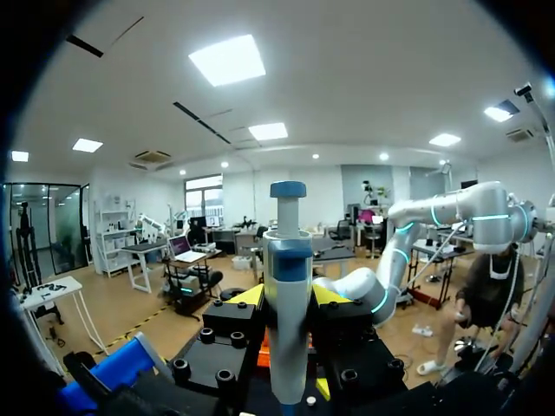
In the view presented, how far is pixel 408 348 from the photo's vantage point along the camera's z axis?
1.063 m

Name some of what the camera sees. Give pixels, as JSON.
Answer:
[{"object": "pipette", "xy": [286, 295]}]

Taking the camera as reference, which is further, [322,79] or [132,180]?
[132,180]

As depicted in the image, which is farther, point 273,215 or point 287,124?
point 273,215

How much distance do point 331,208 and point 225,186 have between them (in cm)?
324.8

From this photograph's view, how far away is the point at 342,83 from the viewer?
1.627 meters

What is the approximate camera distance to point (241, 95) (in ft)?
5.961

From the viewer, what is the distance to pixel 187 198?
5503 mm

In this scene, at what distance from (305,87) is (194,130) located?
1.887 meters

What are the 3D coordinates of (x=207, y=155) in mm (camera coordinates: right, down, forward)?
(-1835, -1432, 3820)

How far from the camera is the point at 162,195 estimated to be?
4802 millimetres

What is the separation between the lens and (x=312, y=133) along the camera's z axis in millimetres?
3202

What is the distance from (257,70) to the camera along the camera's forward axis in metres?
1.315

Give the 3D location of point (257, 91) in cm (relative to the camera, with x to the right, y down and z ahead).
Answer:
(-34.0, -147.8, 177.5)

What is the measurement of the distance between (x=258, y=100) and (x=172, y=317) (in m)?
2.946

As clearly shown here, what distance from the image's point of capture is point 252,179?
17.542 ft

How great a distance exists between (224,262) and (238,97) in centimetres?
364.4

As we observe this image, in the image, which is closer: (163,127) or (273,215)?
(163,127)
